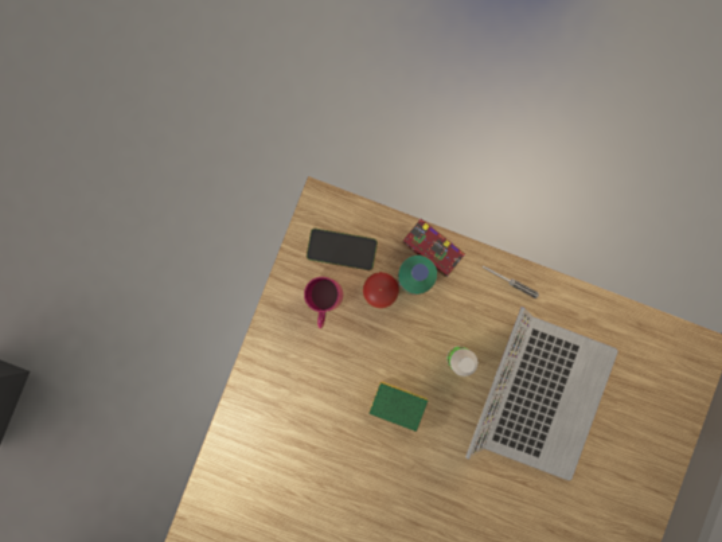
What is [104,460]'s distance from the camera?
230.7cm

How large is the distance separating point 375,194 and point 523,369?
1.037 metres

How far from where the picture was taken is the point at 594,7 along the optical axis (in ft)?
7.537

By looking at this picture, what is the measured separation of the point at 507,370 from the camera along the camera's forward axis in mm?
1347

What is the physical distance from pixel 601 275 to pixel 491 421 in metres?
1.075

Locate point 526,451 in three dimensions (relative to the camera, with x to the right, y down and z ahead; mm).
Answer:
(364, 397, 1432)

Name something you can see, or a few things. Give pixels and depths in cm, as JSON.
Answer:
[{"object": "sponge", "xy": [398, 406], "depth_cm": 143.2}, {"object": "bottle", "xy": [461, 361], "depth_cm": 129.7}, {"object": "phone", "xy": [342, 249], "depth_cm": 147.7}, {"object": "laptop", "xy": [543, 397], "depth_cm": 143.7}]

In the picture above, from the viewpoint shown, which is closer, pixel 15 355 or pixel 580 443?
pixel 580 443

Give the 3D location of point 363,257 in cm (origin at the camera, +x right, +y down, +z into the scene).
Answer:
(0.7, -3.0, 147.4)

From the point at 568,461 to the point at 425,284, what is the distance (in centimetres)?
54.5

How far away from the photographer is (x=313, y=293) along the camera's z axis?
4.856ft

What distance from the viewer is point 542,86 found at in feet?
7.524

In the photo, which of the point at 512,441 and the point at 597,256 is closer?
the point at 512,441

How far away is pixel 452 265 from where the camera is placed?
1.399 meters

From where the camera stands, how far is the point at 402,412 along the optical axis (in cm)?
143.1

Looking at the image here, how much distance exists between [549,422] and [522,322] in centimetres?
28.3

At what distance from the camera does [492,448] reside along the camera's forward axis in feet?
4.715
